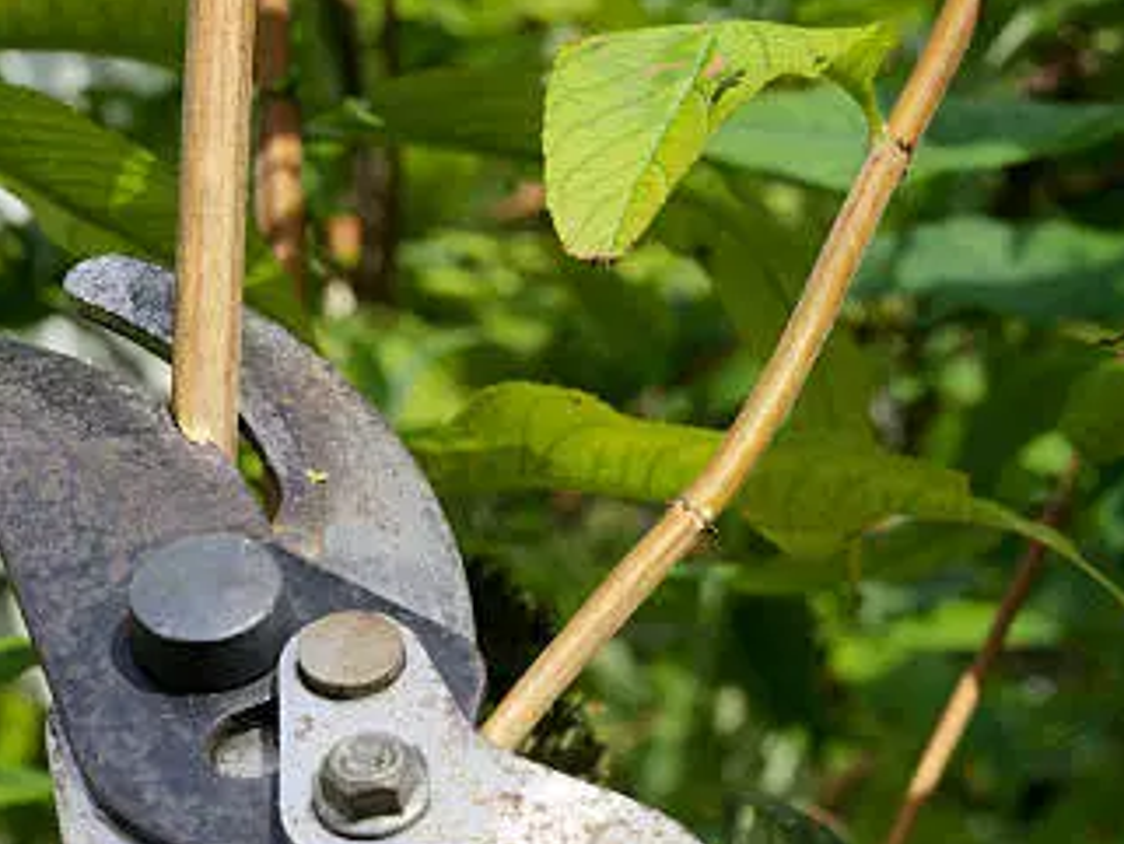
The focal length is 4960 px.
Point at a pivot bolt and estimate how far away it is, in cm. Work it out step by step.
Location: (208, 614)
Edge pixels: (155, 677), (260, 544)
Size in the image = √((260 - 155)² + (677 - 544)²) = 169 px
Physical size ≈ 2.7 cm
Depth = focal length × physical size / size in the image = 4960 × 2.7 / 169 = 79.2 cm
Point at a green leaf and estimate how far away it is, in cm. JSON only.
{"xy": [677, 453], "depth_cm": 92.4}
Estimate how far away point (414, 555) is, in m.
0.821
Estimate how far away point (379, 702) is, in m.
0.775
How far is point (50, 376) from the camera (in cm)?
82.8
